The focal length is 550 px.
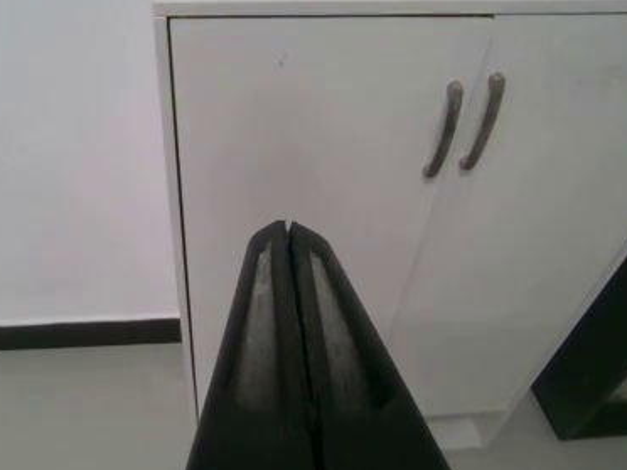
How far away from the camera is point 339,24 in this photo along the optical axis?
0.421 m

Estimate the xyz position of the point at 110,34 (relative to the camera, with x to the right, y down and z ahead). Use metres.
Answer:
(-0.250, -0.247, 0.664)

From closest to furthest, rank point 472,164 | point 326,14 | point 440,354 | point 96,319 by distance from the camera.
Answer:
point 326,14
point 472,164
point 440,354
point 96,319

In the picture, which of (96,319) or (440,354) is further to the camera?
(96,319)

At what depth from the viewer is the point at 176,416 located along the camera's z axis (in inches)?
38.26

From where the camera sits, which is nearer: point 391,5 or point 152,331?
point 391,5

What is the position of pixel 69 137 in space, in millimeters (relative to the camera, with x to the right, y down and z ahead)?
(-341, -138, 744)

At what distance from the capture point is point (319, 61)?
437 mm

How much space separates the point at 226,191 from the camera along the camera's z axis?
1.647ft

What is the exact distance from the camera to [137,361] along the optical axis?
103.6cm

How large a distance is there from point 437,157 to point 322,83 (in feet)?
0.430

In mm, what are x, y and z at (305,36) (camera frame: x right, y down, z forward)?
(-7, -147, 421)

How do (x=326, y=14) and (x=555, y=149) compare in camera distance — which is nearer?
(x=326, y=14)

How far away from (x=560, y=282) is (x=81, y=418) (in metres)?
0.798

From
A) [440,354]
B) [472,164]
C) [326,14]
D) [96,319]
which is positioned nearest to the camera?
[326,14]

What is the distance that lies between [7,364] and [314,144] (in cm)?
83.9

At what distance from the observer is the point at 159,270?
0.949 m

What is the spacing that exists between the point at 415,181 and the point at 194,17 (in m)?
0.254

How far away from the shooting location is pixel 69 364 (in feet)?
3.310

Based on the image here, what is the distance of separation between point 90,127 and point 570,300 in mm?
665

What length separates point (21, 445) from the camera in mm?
889

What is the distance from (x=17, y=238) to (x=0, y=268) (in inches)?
3.28

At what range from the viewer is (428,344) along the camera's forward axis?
2.448ft
